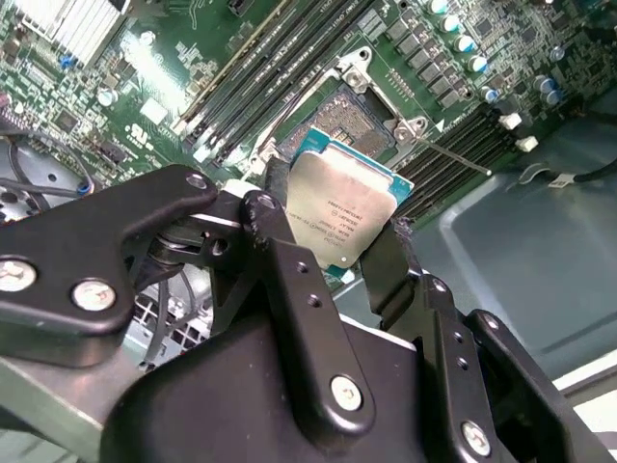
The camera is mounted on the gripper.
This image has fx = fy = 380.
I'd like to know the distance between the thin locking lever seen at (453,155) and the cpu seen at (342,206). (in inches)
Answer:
5 inches
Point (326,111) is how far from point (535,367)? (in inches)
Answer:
7 inches
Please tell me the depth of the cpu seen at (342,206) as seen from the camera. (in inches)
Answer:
6 inches
